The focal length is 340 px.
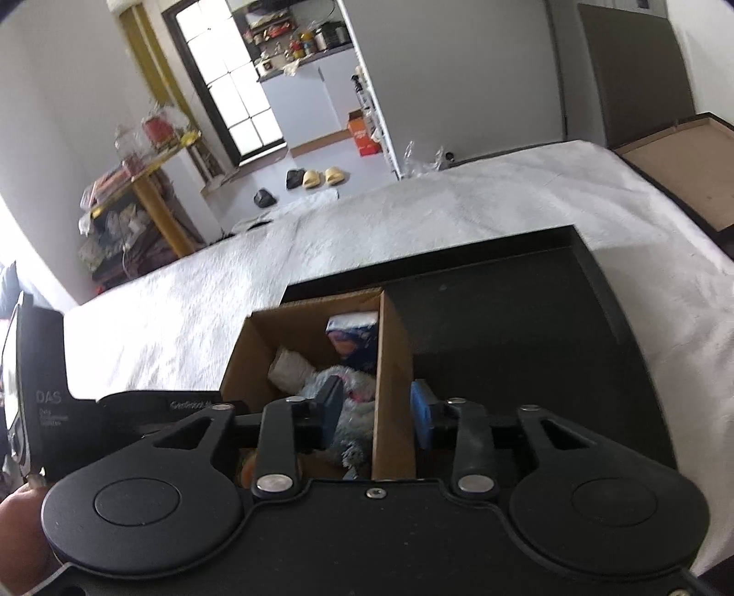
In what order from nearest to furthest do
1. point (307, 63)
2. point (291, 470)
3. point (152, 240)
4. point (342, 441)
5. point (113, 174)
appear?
point (291, 470) < point (342, 441) < point (113, 174) < point (152, 240) < point (307, 63)

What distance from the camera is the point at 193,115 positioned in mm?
2459

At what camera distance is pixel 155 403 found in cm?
15.2

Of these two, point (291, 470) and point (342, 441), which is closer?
point (291, 470)

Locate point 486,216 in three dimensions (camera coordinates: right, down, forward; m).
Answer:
(0.172, -0.134, 0.503)

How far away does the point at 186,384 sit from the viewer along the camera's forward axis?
1.425ft

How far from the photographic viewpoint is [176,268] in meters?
0.732

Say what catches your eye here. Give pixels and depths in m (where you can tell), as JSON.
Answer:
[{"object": "cluttered shelf", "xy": [138, 197]}, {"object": "plush", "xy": [353, 399], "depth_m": 0.267}]

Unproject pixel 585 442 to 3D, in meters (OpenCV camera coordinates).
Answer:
(0.050, 0.034, 0.066)

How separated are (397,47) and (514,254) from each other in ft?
4.006

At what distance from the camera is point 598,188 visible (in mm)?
451

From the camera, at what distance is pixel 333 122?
7.686ft

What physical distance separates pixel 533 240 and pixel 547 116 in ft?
4.583

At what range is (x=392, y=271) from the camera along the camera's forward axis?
43.6cm

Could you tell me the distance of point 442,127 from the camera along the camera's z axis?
1.368 m

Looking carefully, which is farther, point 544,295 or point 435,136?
point 435,136

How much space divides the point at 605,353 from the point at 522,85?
1470mm

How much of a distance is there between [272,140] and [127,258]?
2.134 meters
